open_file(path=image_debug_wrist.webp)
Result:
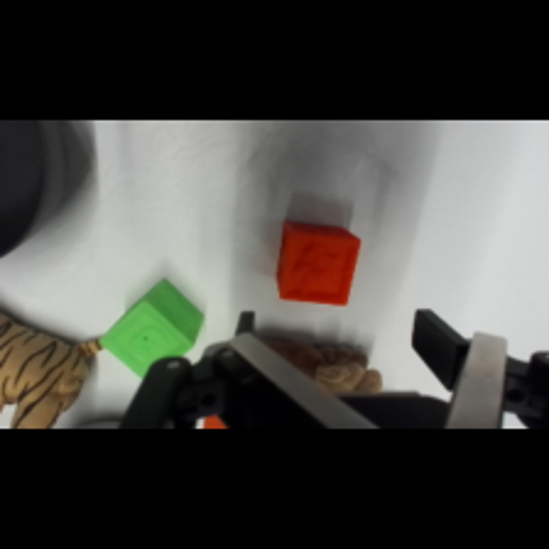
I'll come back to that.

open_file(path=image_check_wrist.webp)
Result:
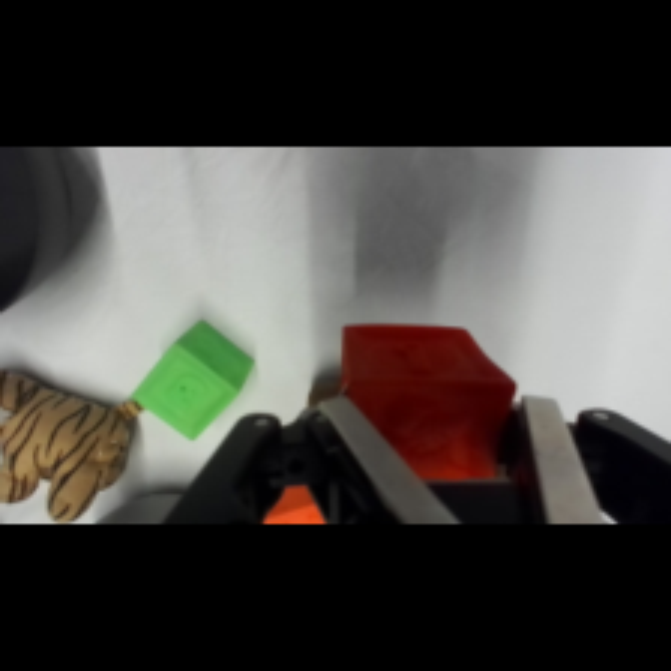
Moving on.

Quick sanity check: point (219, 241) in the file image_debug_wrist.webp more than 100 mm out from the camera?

yes

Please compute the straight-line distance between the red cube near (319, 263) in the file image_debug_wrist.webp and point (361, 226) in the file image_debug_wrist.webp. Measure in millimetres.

69 mm

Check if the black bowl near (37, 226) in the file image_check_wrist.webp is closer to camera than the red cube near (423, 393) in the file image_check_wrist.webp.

no

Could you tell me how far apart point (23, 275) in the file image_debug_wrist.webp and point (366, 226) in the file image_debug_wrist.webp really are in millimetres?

312 mm

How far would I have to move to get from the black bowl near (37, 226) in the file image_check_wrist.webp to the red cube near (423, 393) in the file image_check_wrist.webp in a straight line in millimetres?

224 mm

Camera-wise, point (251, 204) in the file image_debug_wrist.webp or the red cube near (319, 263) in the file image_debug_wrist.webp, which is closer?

the red cube near (319, 263) in the file image_debug_wrist.webp

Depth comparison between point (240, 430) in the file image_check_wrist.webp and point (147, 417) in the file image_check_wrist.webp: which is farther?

point (147, 417) in the file image_check_wrist.webp

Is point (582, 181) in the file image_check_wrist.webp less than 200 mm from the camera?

no

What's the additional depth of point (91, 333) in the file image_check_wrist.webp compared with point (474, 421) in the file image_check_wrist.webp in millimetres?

168 mm

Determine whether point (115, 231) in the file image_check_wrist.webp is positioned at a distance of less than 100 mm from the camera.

no

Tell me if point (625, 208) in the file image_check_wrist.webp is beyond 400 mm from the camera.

no

